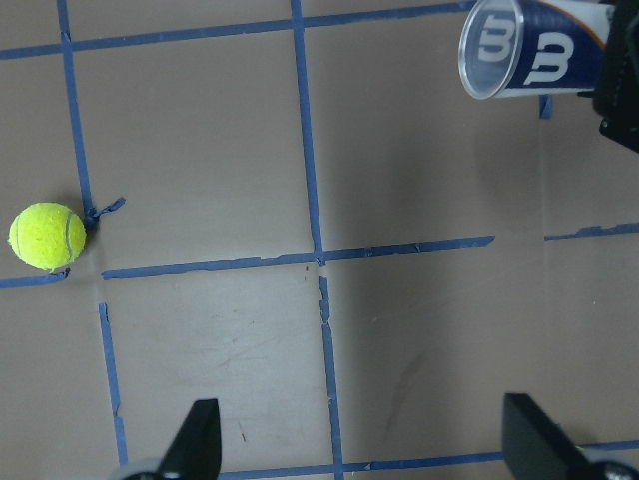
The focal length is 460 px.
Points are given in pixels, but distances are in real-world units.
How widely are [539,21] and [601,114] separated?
3.60 inches

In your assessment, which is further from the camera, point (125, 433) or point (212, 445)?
point (125, 433)

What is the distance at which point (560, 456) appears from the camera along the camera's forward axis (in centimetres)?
11.0

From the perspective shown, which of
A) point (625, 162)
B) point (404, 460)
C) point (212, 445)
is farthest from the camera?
point (404, 460)

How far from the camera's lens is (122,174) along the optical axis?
48.7 centimetres

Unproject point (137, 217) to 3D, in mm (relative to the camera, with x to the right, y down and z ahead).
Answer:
(-199, -23, 492)

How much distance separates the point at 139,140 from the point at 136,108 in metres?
0.033

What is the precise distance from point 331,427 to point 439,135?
33.7cm

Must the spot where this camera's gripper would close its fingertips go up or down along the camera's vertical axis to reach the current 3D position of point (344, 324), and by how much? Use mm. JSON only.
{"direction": "down", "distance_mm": 34}

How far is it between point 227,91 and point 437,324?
0.331m

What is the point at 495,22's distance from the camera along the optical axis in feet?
1.110

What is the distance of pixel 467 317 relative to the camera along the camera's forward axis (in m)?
0.497

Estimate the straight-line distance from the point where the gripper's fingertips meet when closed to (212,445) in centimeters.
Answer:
5.1

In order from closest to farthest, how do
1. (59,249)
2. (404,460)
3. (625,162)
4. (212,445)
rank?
(212,445)
(59,249)
(625,162)
(404,460)

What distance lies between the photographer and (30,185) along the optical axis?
490 mm

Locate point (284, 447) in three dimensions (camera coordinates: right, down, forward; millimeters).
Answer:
(-45, 233, 516)

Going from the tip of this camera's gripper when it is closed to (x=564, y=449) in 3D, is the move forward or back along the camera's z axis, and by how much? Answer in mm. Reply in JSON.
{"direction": "back", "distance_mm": 48}

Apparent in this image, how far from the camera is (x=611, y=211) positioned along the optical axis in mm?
482

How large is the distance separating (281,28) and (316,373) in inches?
14.35

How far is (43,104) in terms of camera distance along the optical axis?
1.578 feet

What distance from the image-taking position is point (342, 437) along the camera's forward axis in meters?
0.513

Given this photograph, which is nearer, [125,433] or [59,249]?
[59,249]

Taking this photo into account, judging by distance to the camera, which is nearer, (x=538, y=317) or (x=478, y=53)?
(x=478, y=53)

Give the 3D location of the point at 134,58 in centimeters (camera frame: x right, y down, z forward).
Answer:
(-19.5, -18.6, 47.5)

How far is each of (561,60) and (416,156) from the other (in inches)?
6.81

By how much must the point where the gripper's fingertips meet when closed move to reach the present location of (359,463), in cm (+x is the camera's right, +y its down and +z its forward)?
(2.8, 19.2, 35.6)

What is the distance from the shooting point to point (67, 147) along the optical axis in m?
0.485
